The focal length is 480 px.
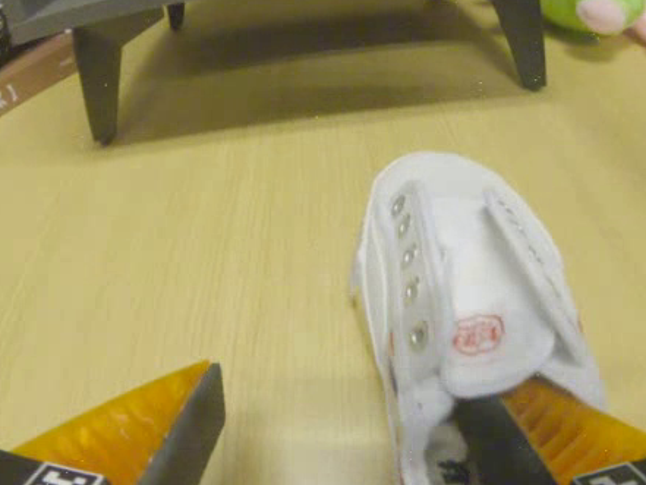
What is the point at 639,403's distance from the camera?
0.163 metres

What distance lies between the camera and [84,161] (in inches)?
13.55

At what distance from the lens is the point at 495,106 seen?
328mm

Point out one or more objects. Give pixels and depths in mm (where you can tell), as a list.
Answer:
- green plush toy (604, 8): 316 mm
- white canvas shoe (462, 298)
- wooden table (40, 283): 257 mm

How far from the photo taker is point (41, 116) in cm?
41.5

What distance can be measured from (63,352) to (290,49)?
370 millimetres

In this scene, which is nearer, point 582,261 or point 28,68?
point 582,261

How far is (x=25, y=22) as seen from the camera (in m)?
0.232

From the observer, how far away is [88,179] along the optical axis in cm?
32.6

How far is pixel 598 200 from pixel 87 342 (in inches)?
11.72

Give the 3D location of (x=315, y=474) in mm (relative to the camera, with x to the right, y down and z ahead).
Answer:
(-3, 106, 170)

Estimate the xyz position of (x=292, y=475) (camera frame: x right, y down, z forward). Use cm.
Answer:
(-1.3, 10.7, 17.1)

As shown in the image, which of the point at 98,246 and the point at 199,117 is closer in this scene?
the point at 98,246

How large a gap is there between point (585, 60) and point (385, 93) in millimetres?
203

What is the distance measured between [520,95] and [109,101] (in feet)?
1.051

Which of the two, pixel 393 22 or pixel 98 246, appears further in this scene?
pixel 393 22

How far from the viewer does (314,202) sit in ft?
0.917

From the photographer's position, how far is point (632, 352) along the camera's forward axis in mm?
181
